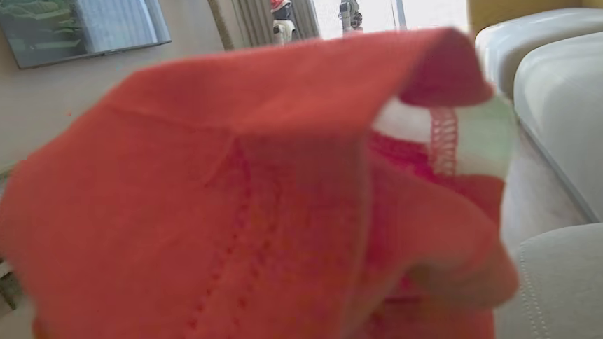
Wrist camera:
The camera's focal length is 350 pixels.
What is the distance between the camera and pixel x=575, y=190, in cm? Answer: Approximately 101.6 cm
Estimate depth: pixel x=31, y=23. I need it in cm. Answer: Approximately 158.1 cm
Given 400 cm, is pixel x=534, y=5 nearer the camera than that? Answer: Yes
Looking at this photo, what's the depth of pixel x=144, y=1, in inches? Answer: Approximately 91.4 in
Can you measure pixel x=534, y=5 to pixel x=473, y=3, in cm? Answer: Approximately 36.6 cm
